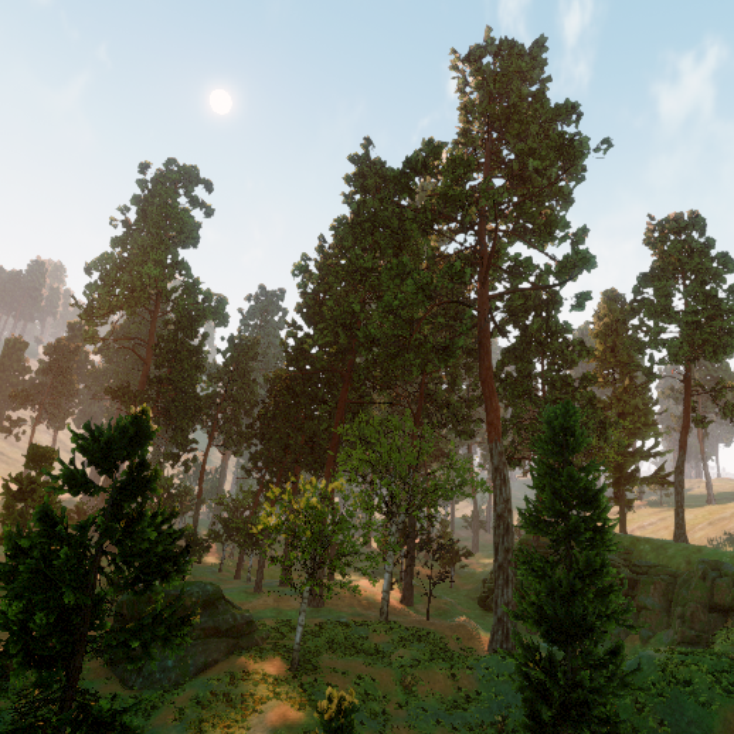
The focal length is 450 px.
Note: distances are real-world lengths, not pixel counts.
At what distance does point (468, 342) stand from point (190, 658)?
33.0m

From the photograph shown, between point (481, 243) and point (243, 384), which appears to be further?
point (243, 384)

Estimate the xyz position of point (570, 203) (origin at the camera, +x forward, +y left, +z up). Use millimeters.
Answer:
(42595, -18325, 14871)

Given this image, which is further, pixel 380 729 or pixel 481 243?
pixel 481 243

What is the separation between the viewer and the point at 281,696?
21.4 m

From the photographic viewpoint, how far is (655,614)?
33.0 m

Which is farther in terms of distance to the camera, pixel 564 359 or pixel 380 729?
pixel 564 359

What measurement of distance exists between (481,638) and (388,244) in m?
32.4

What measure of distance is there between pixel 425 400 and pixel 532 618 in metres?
31.4

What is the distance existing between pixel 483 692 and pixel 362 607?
16161 millimetres

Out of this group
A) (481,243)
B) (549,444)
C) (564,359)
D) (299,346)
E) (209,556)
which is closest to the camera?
(549,444)

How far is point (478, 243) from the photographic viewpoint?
40369 millimetres

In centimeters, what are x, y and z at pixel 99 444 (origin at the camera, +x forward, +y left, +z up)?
(1508, 923, -265)

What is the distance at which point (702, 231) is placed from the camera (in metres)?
45.7

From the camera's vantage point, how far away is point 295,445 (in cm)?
4314

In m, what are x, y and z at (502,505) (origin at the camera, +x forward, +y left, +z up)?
(31.39, -9.15, -9.44)

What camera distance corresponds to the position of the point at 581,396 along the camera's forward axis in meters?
38.9

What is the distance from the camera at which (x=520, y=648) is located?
18667mm

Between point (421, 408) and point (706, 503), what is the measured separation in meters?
57.8

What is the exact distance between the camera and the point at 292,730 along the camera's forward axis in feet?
63.1

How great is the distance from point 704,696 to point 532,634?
20.6 metres

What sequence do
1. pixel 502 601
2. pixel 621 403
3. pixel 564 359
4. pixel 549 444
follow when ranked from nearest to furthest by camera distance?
pixel 549 444
pixel 502 601
pixel 564 359
pixel 621 403

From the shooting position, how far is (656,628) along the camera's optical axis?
32.5 m
